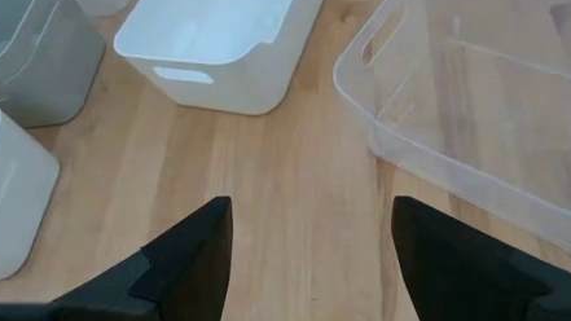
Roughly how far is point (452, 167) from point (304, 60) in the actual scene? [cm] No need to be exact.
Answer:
19 centimeters.
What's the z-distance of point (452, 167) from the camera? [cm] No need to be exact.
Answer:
25 centimeters.
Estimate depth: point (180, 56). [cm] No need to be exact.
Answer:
42 centimeters.
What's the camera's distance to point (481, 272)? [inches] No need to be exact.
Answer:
3 inches.
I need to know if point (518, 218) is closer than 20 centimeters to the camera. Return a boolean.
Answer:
False
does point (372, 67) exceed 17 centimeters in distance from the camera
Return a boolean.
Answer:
True
